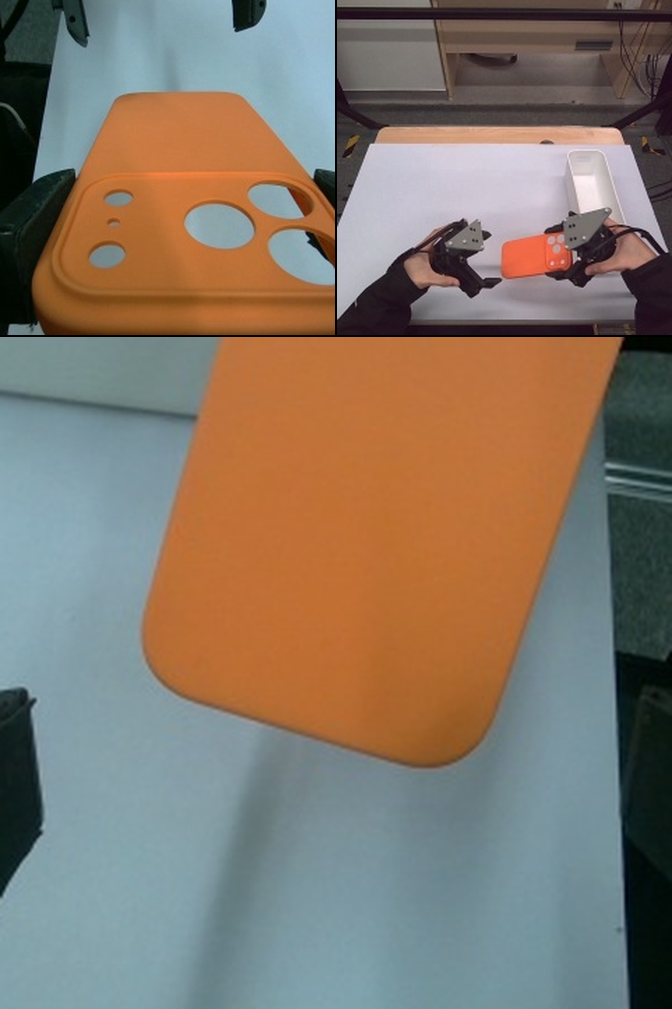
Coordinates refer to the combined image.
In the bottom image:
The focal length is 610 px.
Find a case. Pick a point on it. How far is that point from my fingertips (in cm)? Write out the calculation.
Where the fingertips would meet: pixel (317, 713), depth ≈ 11.4 cm
Case: pixel (374, 548), depth ≈ 12.1 cm
Ahead = object depth - fingertip depth = 12.1 - 11.4 = 0.7 cm
Right of the fingertips ≈ 1.2 cm
Down from the fingertips ≈ -3.2 cm
Total distance = sqrt(ahead^2 + right^2 + down^2) = sqrt(0.7^2 + 1.2^2 + (-3.2)^2) = 3.5 cm
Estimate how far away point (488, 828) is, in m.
0.19
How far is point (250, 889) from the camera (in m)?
0.18
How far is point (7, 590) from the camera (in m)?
0.24
